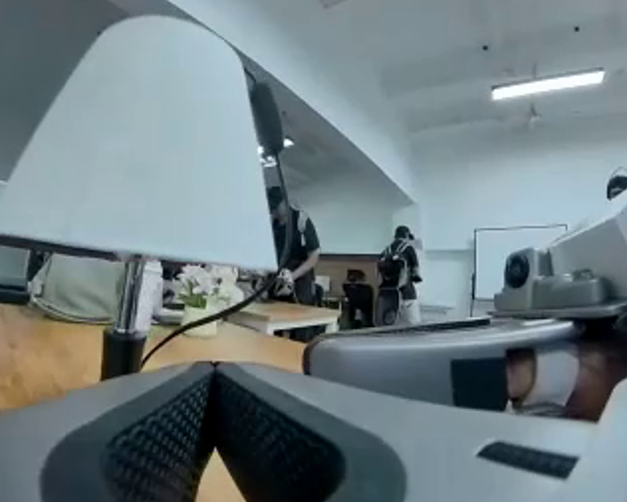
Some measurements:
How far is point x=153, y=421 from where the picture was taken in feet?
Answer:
0.2
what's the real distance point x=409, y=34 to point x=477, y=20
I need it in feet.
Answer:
2.3
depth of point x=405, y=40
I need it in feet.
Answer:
9.1
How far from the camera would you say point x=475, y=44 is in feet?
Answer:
9.1
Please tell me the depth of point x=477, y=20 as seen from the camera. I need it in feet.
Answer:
8.0
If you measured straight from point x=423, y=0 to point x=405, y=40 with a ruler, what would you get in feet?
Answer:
1.7
